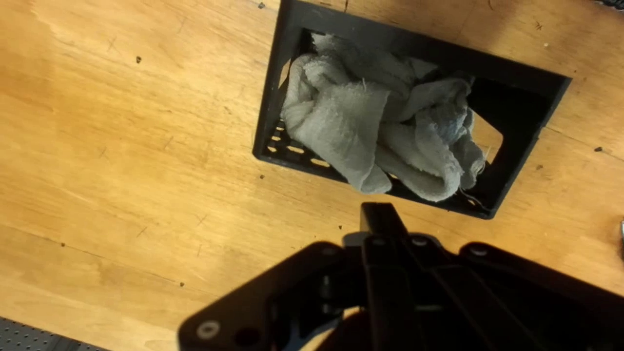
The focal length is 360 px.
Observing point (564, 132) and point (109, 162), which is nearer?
point (564, 132)

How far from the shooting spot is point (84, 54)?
0.984 feet

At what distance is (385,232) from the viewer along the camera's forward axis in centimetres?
13.0

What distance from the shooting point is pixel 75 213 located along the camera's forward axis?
14.59 inches

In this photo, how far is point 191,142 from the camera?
1.074ft

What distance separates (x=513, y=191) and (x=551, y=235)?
65 mm

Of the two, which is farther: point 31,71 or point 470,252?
point 31,71

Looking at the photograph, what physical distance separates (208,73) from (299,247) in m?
0.190

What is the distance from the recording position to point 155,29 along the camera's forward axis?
11.32 inches

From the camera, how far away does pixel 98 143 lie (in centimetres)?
33.4

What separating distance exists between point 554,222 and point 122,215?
16.70 inches

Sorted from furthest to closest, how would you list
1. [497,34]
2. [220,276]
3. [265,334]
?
[220,276] → [497,34] → [265,334]

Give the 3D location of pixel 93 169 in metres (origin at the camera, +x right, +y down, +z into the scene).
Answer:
(-0.212, -0.008, 0.346)

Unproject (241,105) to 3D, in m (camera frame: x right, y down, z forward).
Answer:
(-0.062, -0.063, 0.310)

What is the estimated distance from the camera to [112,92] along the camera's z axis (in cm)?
31.2

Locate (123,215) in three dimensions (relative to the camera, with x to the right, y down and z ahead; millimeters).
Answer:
(-195, 39, 368)

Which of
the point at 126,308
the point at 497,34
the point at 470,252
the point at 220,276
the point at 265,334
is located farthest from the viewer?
the point at 126,308

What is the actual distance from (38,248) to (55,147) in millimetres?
133

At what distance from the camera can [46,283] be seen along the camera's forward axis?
0.417 meters

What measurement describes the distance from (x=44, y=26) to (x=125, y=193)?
0.157 m

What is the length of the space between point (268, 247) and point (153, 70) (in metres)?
0.198

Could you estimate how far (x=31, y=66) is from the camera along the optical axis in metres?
0.307

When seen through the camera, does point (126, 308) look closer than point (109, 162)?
No
